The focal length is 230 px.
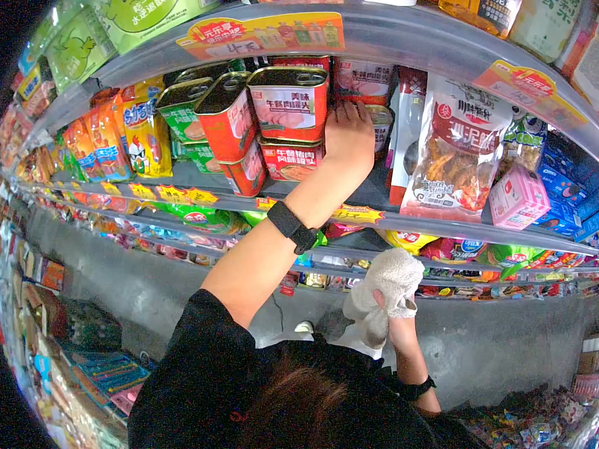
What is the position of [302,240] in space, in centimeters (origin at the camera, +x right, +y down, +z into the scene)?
(0.4, 1.8, 24.8)

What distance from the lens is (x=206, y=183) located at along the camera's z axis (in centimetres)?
41.1

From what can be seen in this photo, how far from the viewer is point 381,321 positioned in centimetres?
32.4

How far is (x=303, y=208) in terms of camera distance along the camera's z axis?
24.0 centimetres

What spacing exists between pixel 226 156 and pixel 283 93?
4.48 inches

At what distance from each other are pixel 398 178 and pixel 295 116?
187mm

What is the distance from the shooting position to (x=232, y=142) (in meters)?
0.271

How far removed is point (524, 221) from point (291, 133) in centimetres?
42.8

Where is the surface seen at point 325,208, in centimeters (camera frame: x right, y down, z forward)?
(2.8, -1.7, 24.9)

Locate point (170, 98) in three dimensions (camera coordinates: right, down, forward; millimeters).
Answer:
(-198, -183, 265)

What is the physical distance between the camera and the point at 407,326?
0.963 ft

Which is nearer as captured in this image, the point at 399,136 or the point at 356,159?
the point at 356,159

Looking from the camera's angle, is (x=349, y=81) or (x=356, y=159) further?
(x=349, y=81)

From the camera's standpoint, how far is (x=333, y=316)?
3.953 ft

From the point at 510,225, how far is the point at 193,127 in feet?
1.855

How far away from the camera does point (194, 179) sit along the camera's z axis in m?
0.422

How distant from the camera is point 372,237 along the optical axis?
0.572 metres

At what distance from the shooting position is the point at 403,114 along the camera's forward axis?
287 millimetres

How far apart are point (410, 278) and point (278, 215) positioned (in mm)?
207

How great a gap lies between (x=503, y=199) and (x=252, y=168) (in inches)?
16.87
